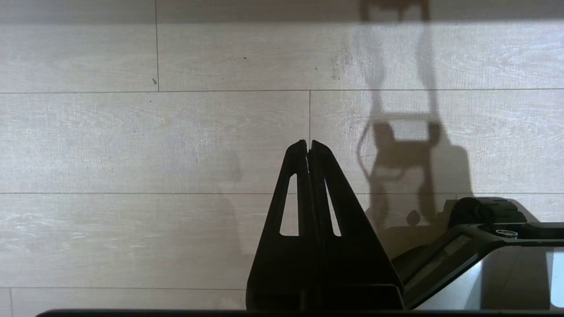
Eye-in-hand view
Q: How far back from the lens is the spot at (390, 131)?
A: About 53.8cm.
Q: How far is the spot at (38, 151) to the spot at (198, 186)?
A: About 32.3cm.
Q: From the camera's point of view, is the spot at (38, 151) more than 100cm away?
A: No.
